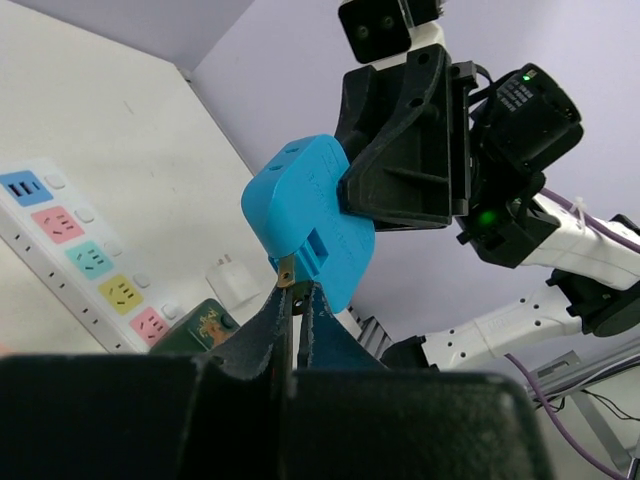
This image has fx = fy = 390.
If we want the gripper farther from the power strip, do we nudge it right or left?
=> Right
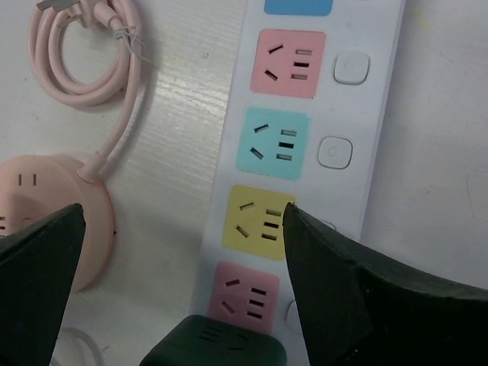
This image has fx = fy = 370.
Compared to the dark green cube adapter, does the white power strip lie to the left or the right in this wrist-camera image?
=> Right
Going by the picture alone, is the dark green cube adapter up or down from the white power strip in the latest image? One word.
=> Down
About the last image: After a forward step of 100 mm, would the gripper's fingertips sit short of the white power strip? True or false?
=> False
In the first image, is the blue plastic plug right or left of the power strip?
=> Right
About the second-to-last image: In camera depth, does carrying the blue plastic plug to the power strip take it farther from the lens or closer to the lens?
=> Farther
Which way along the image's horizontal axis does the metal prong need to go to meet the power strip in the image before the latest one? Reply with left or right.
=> Left
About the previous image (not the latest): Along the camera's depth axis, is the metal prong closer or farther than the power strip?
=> Closer
